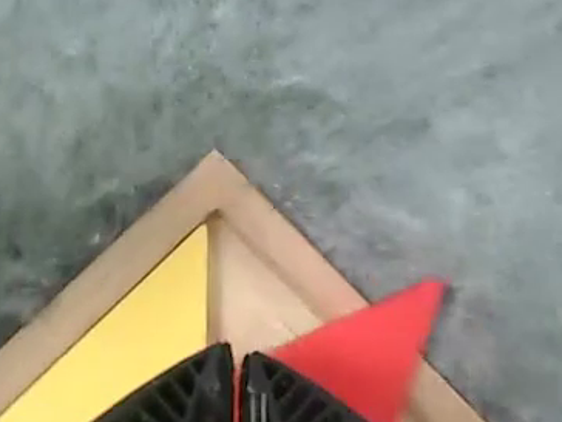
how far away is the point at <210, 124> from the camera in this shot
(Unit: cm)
Roughly 17.6 cm.
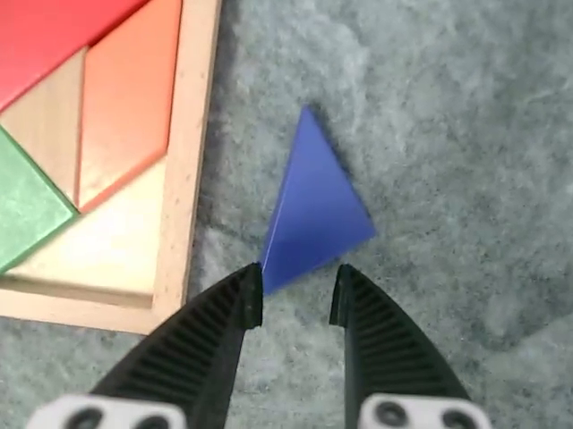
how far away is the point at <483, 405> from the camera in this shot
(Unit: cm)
Roughly 15.5 cm.
